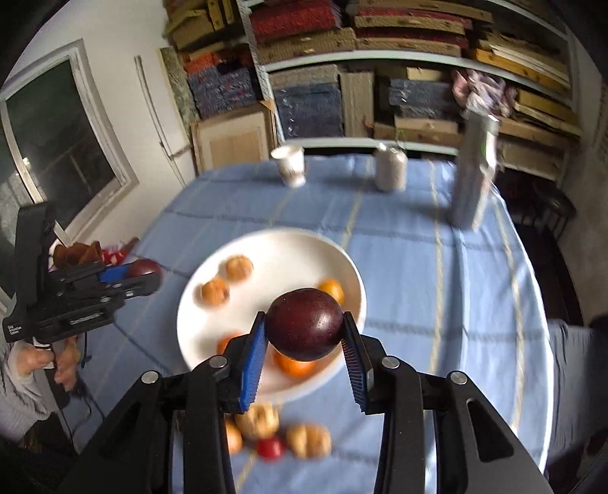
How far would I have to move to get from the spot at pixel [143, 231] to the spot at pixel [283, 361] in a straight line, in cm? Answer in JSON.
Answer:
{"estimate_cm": 144.0}
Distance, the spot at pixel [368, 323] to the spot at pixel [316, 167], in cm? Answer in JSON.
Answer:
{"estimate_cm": 42.9}
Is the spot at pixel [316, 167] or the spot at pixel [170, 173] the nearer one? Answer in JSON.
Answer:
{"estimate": "spot at pixel [316, 167]"}
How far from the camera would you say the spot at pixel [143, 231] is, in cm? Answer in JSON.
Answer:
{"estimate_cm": 121.8}
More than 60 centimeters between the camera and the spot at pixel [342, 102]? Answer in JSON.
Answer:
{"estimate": true}
